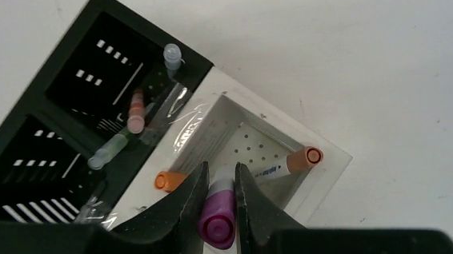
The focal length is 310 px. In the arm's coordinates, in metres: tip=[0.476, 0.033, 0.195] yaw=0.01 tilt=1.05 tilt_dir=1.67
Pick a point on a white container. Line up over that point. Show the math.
White container: pixel (227, 126)
Spot straight below the gripper: (222, 172)
Gap right in the picture ≈ -0.018 m
Gap up in the picture ≈ 0.044 m
Picture right, in the arm's axes = (cos(yaw), sin(yaw)) = (cos(0.01), sin(0.01)) = (1.000, 0.010)
Picture up, in the arm's axes = (-sin(yaw), cos(yaw)) = (-0.010, 1.000)
Move = gap right × picture right + gap up × picture up = -0.018 × (1.000, 0.010) + 0.044 × (-0.010, 1.000) = (-0.018, 0.044) m
New position = tip + move = (0.476, 0.033) + (-0.018, 0.044) = (0.458, 0.077) m
Length of the move = √((-0.018)² + 0.044²) = 0.048 m
Already lined up (within 0.02 m)? 0.048 ≥ 0.02, so no
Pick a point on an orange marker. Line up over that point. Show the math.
Orange marker: pixel (168, 180)
Spot straight below the gripper: (222, 172)
Gap right in the picture ≈ -0.042 m
Gap up in the picture ≈ -0.004 m
Picture right, in the arm's axes = (cos(yaw), sin(yaw)) = (cos(0.01), sin(0.01)) = (1.000, 0.010)
Picture up, in the arm's axes = (-sin(yaw), cos(yaw)) = (-0.010, 1.000)
Move = gap right × picture right + gap up × picture up = -0.042 × (1.000, 0.010) + (-0.004) × (-0.010, 1.000) = (-0.042, -0.004) m
New position = tip + move = (0.476, 0.033) + (-0.042, -0.004) = (0.434, 0.029) m
Length of the move = √((-0.042)² + (-0.004)²) = 0.042 m
Already lined up (within 0.02 m)? 0.042 ≥ 0.02, so no
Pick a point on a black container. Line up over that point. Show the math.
Black container: pixel (37, 178)
Spot straight below the gripper: (222, 172)
Gap right in the picture ≈ -0.186 m
Gap up in the picture ≈ -0.001 m
Picture right, in the arm's axes = (cos(yaw), sin(yaw)) = (cos(0.01), sin(0.01)) = (1.000, 0.010)
Picture up, in the arm's axes = (-sin(yaw), cos(yaw)) = (-0.010, 1.000)
Move = gap right × picture right + gap up × picture up = -0.186 × (1.000, 0.010) + (-0.001) × (-0.010, 1.000) = (-0.186, -0.003) m
New position = tip + move = (0.476, 0.033) + (-0.186, -0.003) = (0.290, 0.030) m
Length of the move = √((-0.186)² + (-0.003)²) = 0.186 m
Already lined up (within 0.02 m)? 0.186 ≥ 0.02, so no
